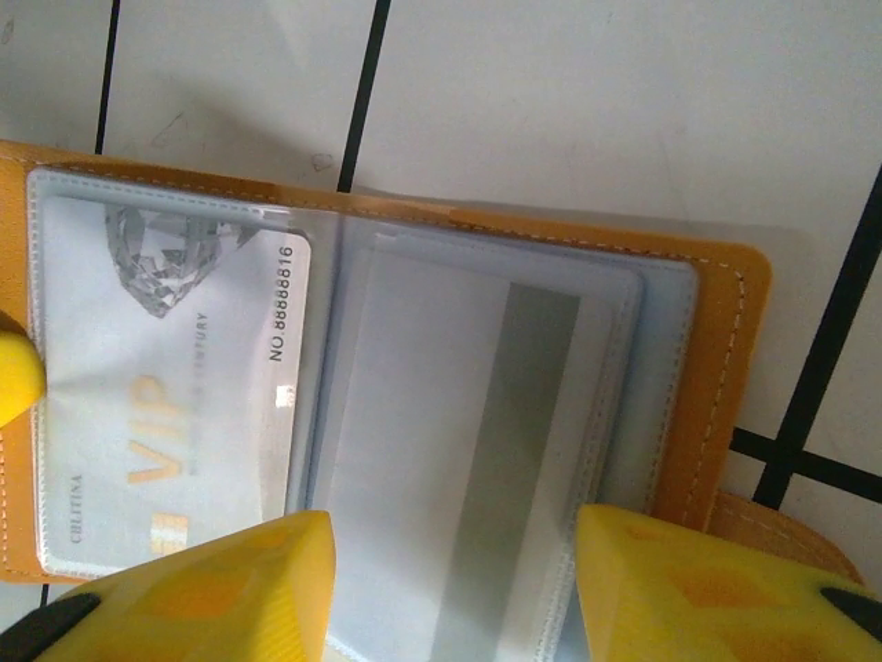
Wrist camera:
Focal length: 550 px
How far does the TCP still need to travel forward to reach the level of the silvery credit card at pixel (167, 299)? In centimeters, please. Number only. 4
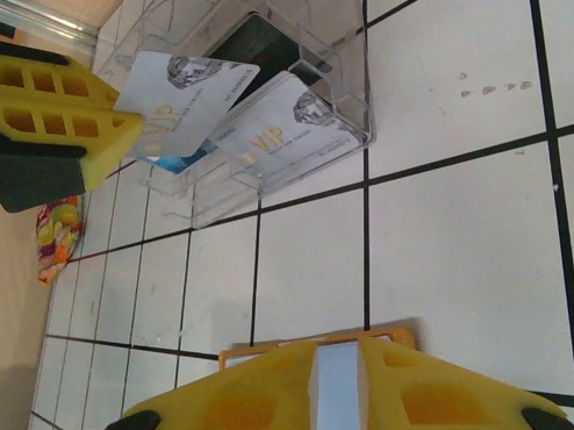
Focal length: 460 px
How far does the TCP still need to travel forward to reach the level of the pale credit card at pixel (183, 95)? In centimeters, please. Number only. 14
